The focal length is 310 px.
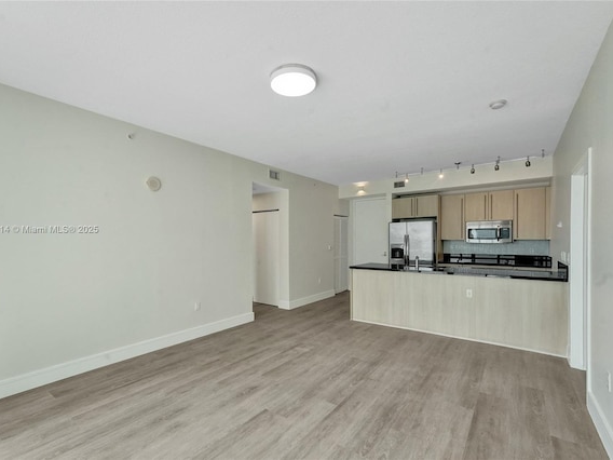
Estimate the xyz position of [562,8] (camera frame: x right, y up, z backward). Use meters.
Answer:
(1.49, 1.29, -1.79)

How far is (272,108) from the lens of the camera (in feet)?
10.4

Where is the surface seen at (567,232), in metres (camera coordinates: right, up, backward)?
(2.94, -0.03, -3.49)

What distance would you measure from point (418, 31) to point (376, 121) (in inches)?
60.3

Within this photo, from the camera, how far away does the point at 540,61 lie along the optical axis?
7.62 feet

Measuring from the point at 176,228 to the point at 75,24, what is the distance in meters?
2.54

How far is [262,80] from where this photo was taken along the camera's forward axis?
8.58 feet

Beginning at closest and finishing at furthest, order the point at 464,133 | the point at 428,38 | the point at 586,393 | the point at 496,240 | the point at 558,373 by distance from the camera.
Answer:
the point at 428,38
the point at 586,393
the point at 558,373
the point at 464,133
the point at 496,240

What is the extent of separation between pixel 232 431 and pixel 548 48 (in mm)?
3534

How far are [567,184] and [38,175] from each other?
5579mm

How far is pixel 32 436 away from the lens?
2185mm

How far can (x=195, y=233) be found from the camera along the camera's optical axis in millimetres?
4361

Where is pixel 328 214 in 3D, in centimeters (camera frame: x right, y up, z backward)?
(52, 37, -724)

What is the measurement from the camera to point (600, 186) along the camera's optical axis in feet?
7.12

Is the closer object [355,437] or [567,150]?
[355,437]

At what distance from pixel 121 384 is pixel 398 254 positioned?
5.35m

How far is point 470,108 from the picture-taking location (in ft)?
10.4

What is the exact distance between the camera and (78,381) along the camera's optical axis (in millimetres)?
3015

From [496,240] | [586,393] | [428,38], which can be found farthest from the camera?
[496,240]

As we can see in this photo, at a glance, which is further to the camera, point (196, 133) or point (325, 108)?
point (196, 133)

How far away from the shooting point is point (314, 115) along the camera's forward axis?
11.0ft

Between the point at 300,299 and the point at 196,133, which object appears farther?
the point at 300,299

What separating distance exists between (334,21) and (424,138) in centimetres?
261
